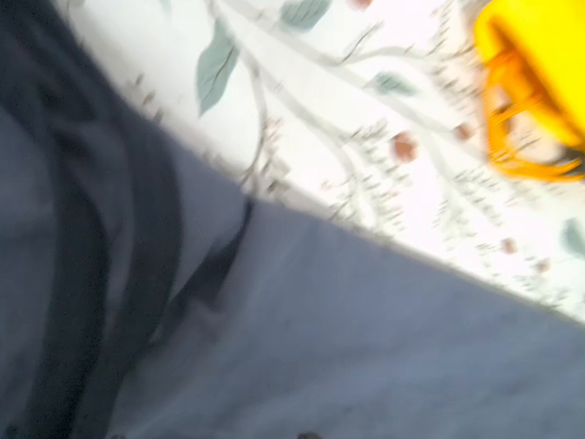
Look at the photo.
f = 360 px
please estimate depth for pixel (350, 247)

6.5 inches

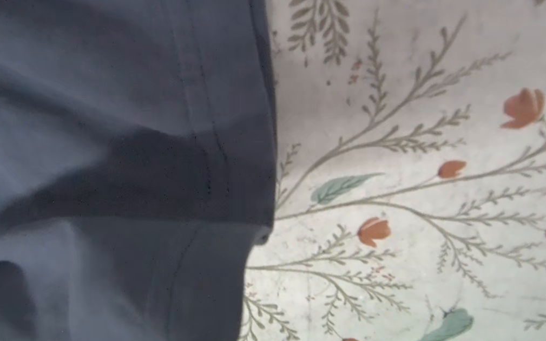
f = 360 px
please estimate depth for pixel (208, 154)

4.7 inches

